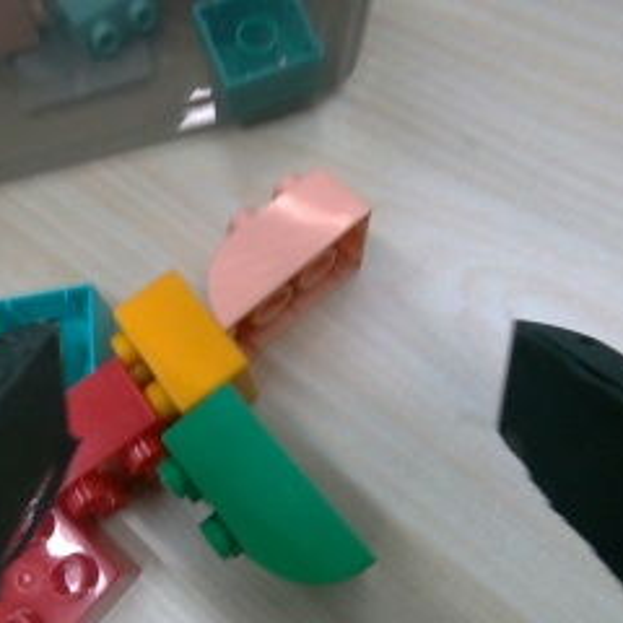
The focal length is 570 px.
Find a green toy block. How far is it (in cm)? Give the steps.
Location: (276, 523)
Edges: (182, 418), (318, 582)
Apparent span = sqrt((318 - 182)^2 + (582 - 418)^2) = 213 px
Physical span: about 4.3 cm
Distance = focal length * physical span / apparent span = 570 * 4.3 / 213 = 11.5 cm
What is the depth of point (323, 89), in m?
0.188
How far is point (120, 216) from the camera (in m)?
0.186
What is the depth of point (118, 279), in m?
0.178
